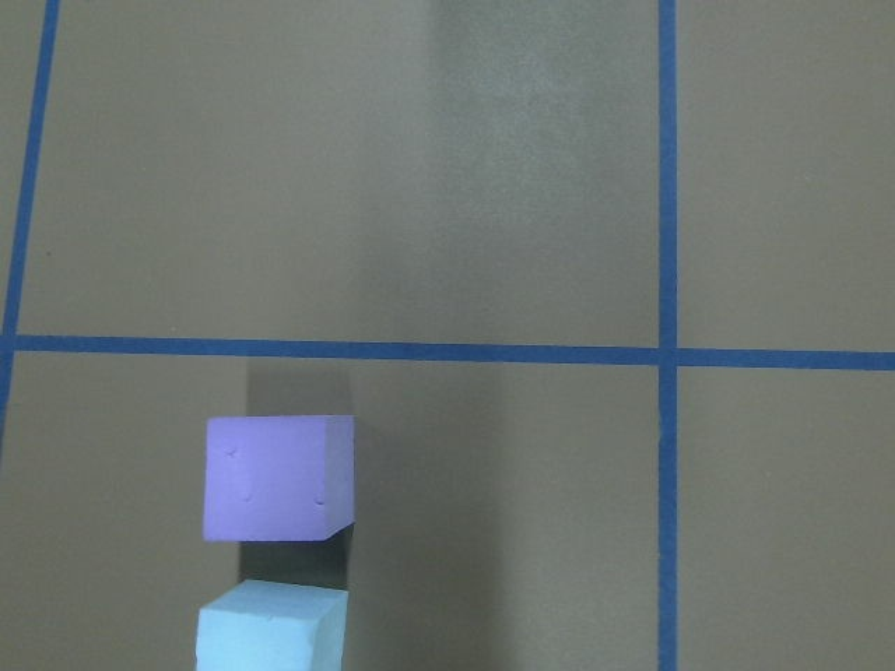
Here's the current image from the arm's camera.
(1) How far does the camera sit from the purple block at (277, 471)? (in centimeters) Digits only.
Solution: 31.8
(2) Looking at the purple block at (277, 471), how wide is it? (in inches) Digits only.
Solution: 3.0
